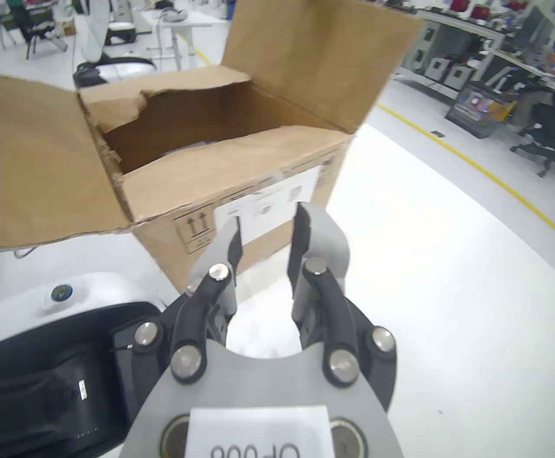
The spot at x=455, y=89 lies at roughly 7.6 feet from the camera.
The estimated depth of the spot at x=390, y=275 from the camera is 1.0 feet.
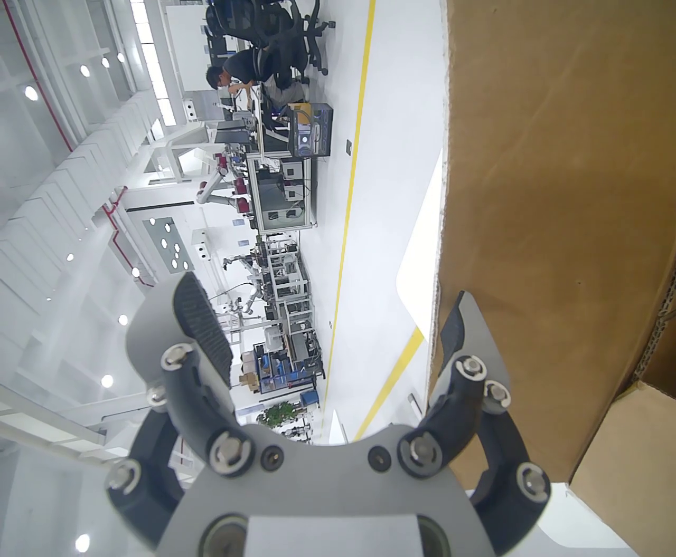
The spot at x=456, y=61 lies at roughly 0.3 feet from the camera.
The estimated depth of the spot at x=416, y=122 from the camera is 4.5 feet.
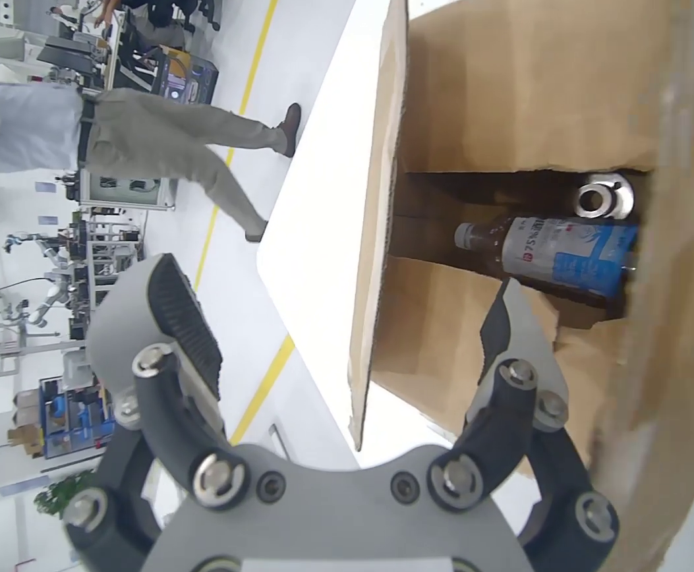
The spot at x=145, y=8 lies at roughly 8.0 feet from the camera.
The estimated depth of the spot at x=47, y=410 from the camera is 14.4 feet.
